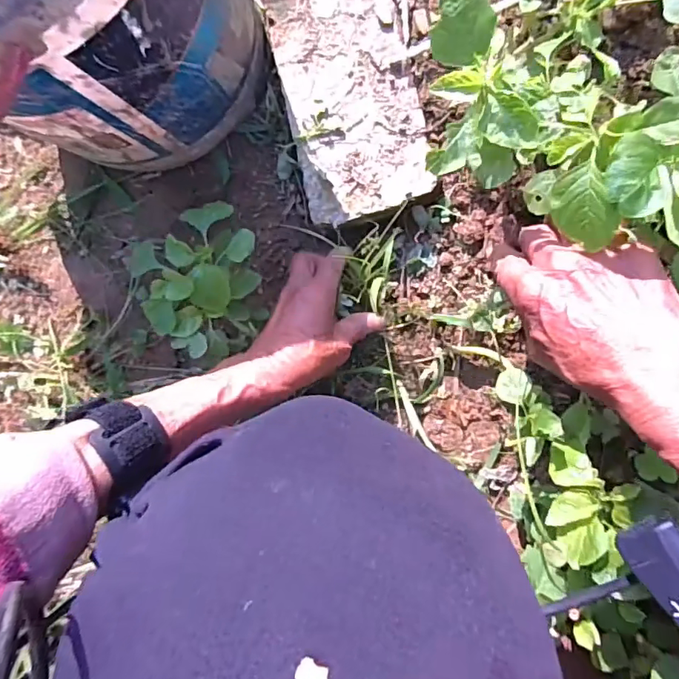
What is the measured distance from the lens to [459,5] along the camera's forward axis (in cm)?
22.1

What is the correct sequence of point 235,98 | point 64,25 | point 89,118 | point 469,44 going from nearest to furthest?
point 469,44 < point 64,25 < point 89,118 < point 235,98

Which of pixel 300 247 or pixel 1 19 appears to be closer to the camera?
pixel 1 19

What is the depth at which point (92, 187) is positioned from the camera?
48.9 cm

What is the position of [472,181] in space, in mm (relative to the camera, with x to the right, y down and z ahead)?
(115, -136, 420)

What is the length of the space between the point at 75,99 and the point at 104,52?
45mm

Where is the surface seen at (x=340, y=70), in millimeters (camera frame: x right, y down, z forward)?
(1, -230, 417)

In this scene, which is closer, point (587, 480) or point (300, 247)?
point (587, 480)

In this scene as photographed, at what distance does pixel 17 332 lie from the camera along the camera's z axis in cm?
49.5

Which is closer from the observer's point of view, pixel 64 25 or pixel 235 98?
pixel 64 25

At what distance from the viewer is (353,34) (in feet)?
1.355

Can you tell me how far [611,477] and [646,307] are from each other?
19.6 centimetres

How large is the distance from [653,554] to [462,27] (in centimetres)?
25.7

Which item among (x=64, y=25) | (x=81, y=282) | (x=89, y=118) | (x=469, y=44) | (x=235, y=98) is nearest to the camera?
(x=469, y=44)

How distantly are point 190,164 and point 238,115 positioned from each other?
6.7cm

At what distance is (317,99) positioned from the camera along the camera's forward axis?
0.424 metres

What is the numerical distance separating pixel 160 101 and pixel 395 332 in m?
0.272

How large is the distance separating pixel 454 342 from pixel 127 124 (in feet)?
1.043

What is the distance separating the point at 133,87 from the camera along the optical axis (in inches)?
13.48

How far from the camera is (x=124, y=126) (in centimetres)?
38.2

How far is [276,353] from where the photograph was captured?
367 millimetres

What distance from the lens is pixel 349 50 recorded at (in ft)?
1.360

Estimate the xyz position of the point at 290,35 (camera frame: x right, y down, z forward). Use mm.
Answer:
(-42, -264, 425)
